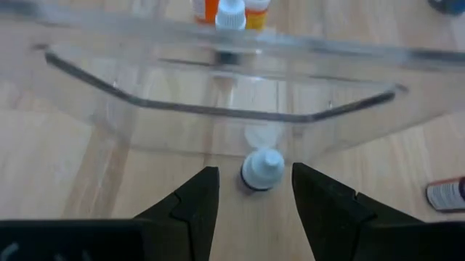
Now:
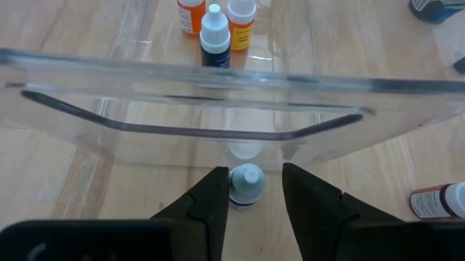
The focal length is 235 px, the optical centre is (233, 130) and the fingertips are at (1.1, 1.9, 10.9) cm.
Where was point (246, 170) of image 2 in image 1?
[267, 153]
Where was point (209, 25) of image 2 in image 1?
[226, 7]
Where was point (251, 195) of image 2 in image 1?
[269, 179]
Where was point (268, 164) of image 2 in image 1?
[284, 153]
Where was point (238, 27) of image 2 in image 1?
[253, 14]
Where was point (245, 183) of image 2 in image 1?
[265, 165]
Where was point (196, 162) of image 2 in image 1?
[212, 148]
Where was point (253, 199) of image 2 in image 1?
[271, 184]
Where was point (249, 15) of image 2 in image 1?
[265, 1]
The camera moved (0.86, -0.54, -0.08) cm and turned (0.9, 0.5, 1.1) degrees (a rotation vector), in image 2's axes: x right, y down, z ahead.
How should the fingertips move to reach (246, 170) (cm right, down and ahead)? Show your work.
In image 1: (267, 153)
Lens distortion: small
With the camera's turn undone = (267, 153) rotated by (-0.9, -0.5, -1.1) degrees = (265, 156)
Parallax in x = 265 - 246 = 19 px
Pixels from centre = 265 - 233 = 32 px
Depth = (focal length * move right - pixels from centre * move ahead) / parallax = (235 * 0.86 - 32 * (-0.08)) / 19 = (202.1 - (-2.56)) / 19 = 204.66 / 19 = 10.8 cm
Right of the camera = (x - centre x) * depth / focal length = (246 - 233) * 10.8 / 235 = 0.6 cm
Down from the camera = (y - centre y) * depth / focal length = (170 - 130) * 10.8 / 235 = 1.8 cm
Offset = (right, down, depth) - fingertips = (0.6, 1.8, 10.8) - (1.1, 1.9, 10.9) = (-0.5, -0.1, -0.1) cm
If I closed now, would that point be between the fingertips? yes
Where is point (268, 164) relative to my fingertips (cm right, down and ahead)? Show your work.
In image 1: (284, 153)
Lens distortion: small
With the camera's turn undone = (284, 153) rotated by (-0.9, -0.5, -1.1) degrees = (282, 156)
Parallax in x = 282 - 268 = 14 px
Pixels from centre = 282 - 233 = 49 px
Depth = (focal length * move right - pixels from centre * move ahead) / parallax = (235 * 0.86 - 49 * (-0.08)) / 14 = (202.1 - (-3.92)) / 14 = 206.02 / 14 = 14.7 cm
Right of the camera = (x - centre x) * depth / focal length = (268 - 233) * 14.7 / 235 = 2.2 cm
Down from the camera = (y - centre y) * depth / focal length = (164 - 130) * 14.7 / 235 = 2.1 cm
Offset = (right, down, depth) - fingertips = (2.2, 2.1, 14.7) - (1.1, 1.9, 10.9) = (1.1, 0.2, 3.8) cm
If I closed now, would that point be between the fingertips? no
